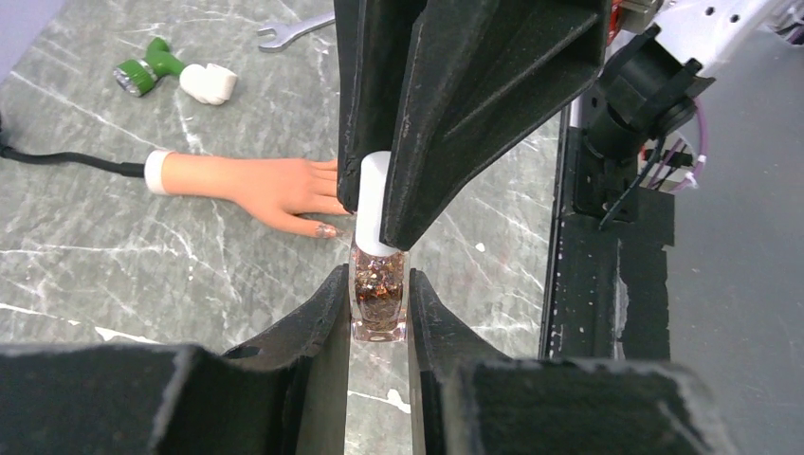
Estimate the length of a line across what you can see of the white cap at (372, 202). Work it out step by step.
Actual size ≈ 3.2 cm
Edges: (369, 154), (377, 256)
Size in pixels = √((377 - 369)² + (256 - 154)²) = 102 px
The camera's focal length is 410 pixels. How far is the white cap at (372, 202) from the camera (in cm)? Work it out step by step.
Depth = focal length · actual size / size in pixels = 410 · 3.2 / 102 = 12.9 cm
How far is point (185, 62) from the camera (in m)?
0.54
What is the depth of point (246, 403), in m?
0.05
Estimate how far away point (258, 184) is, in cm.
42.8
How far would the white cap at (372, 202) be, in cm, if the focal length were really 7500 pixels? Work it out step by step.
Depth = focal length · actual size / size in pixels = 7500 · 3.2 / 102 = 235.3 cm
